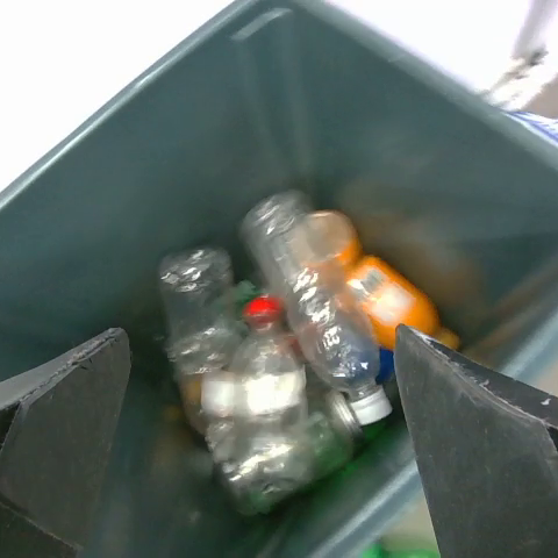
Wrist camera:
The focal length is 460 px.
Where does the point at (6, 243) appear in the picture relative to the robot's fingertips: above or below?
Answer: Above
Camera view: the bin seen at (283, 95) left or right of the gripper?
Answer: Right
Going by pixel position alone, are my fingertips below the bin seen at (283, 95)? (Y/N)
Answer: Y
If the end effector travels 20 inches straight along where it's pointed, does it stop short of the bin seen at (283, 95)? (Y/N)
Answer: N
